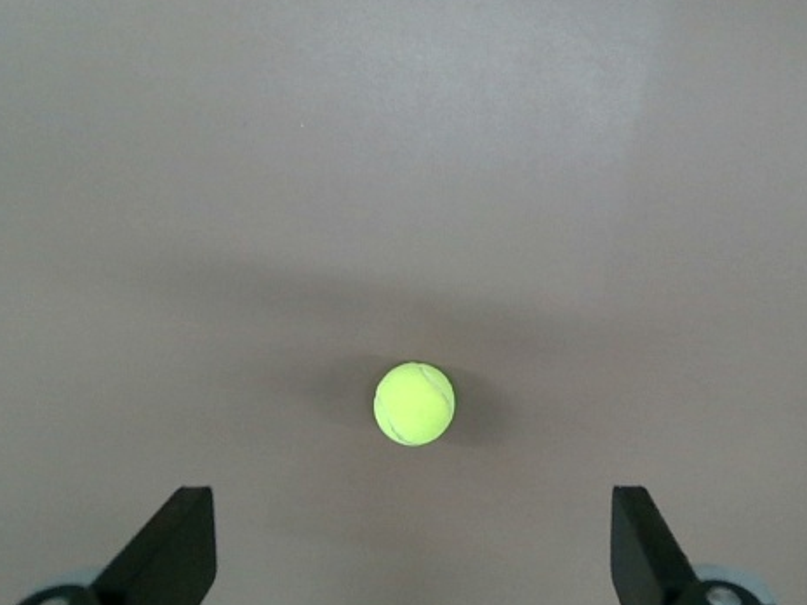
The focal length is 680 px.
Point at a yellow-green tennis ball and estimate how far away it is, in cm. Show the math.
Pixel: (414, 398)
Edge pixels: (406, 443), (422, 363)
Size in the image = √((422 - 406)² + (443 - 363)²) = 82 px
Actual size ≈ 6.3 cm
Distance = focal length × actual size / size in the image = 680 × 6.3 / 82 = 52.2 cm
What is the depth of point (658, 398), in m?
0.571
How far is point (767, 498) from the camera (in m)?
0.588
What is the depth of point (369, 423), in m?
0.568
